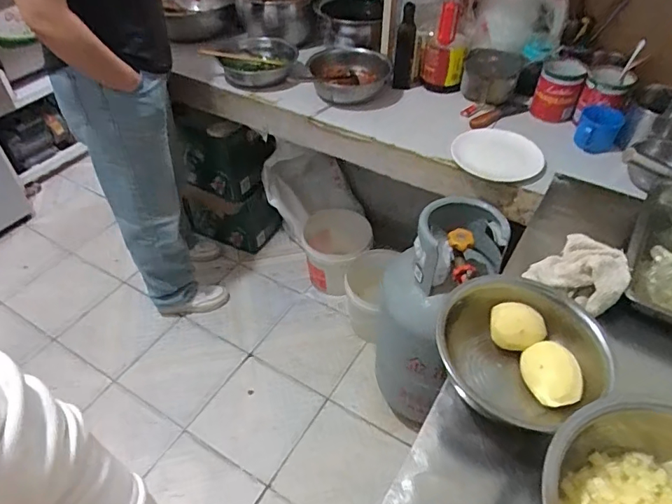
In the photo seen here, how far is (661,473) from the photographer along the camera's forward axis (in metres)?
0.552

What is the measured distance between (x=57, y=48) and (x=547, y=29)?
1.150 metres

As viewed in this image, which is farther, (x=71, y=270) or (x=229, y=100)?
(x=71, y=270)

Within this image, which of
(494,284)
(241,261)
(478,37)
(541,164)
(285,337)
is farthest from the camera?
(241,261)

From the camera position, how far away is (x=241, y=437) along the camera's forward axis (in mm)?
1427

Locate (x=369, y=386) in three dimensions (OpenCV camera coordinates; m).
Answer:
(0.102, 0.412, 1.495)

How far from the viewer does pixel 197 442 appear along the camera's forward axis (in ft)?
4.656

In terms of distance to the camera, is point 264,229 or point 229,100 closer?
point 229,100

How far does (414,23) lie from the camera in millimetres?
1270

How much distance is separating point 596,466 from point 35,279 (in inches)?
80.46

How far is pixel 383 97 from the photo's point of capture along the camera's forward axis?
123.3cm

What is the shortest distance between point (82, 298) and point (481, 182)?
1.575m

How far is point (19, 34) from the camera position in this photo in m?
1.597

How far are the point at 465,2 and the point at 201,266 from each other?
1.277 metres

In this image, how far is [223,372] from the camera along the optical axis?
62.44 inches

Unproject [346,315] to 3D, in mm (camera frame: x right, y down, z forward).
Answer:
(35, 221, 1704)

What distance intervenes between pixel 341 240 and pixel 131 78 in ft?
3.377

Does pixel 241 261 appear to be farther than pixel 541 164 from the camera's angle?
Yes

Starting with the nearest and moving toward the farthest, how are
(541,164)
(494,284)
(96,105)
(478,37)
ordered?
(494,284), (541,164), (96,105), (478,37)

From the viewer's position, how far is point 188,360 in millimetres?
1608

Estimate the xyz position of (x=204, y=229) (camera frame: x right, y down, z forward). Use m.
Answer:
(-0.533, -0.092, 1.987)

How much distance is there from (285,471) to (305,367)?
325 mm

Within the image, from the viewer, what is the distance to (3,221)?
77.42 inches
